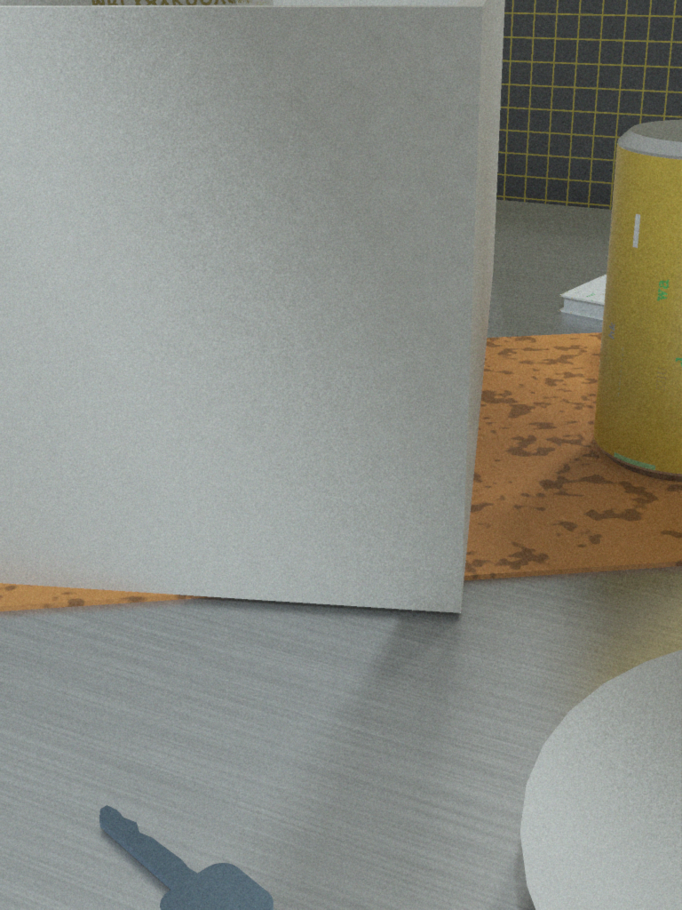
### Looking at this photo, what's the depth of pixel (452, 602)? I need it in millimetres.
358

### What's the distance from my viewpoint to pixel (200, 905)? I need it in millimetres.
250

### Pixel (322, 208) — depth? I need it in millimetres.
317

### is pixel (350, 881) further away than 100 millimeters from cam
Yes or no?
Yes.

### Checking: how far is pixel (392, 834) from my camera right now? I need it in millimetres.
274

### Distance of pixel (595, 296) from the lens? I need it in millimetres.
643

